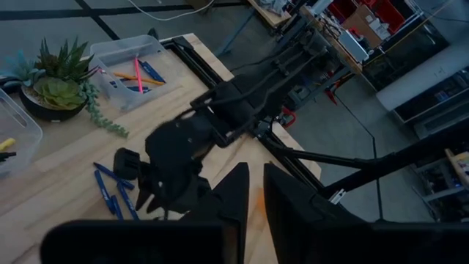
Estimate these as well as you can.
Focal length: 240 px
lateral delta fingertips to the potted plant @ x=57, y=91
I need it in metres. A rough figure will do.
Just about 0.31 metres to the left.

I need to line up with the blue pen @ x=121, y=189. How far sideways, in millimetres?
That's 229 millimetres to the left.

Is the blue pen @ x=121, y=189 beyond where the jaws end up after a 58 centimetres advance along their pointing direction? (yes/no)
no

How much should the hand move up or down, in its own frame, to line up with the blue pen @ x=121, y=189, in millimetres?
The gripper should go 197 millimetres down.

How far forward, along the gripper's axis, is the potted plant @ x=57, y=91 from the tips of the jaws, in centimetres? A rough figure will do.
About 30 centimetres.

